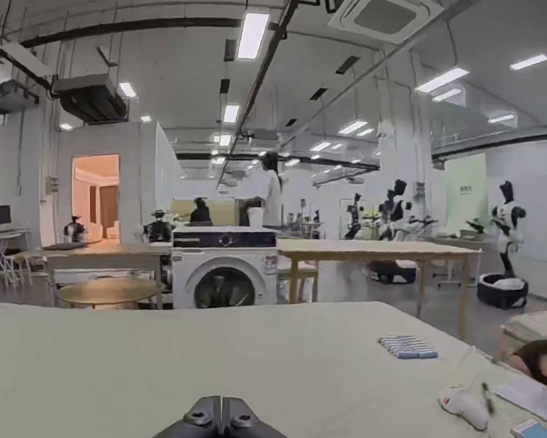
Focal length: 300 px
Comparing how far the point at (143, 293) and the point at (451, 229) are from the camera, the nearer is the point at (143, 293).
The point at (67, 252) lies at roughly 1.5 meters from the camera.
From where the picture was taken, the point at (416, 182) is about 6.6 meters away.
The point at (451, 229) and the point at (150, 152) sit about 6.2 meters from each other.
